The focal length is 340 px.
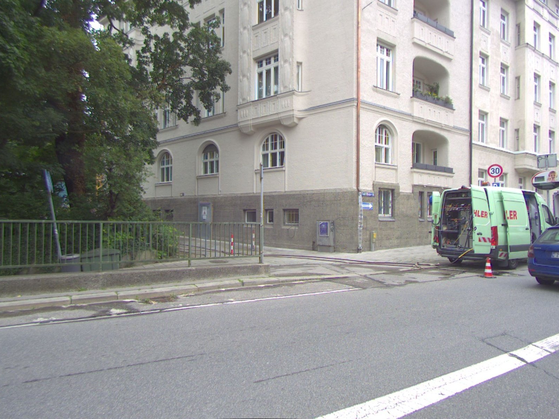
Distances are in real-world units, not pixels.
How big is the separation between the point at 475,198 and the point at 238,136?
13.0 m

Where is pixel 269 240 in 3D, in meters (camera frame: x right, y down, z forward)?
(-0.53, 1.58, 18.30)

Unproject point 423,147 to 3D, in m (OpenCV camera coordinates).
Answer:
(8.62, -3.58, 21.22)

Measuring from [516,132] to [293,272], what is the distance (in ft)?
77.5

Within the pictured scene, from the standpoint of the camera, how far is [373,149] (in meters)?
17.6

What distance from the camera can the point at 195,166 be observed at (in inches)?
873

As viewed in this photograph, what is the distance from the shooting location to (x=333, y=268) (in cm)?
994

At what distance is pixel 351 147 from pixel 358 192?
2.00 metres

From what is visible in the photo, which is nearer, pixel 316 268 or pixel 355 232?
pixel 316 268

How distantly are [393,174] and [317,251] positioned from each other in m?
5.88

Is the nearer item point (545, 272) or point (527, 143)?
point (545, 272)

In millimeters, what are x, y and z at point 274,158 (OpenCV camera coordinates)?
(-285, -2641, 18578)

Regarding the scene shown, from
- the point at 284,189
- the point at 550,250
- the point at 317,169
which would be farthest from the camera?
the point at 284,189

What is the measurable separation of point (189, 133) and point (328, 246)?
12.3m

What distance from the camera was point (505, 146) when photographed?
81.1 ft

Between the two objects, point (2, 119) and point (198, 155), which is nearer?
point (2, 119)

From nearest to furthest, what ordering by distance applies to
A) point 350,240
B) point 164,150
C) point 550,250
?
1. point 550,250
2. point 350,240
3. point 164,150

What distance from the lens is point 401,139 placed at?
18014 millimetres

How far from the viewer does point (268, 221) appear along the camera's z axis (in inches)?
734

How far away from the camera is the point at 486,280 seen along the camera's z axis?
9.30 m

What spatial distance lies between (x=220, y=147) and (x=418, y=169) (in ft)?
36.7

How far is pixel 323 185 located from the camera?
54.4 feet

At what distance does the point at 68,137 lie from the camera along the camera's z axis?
13.6 m
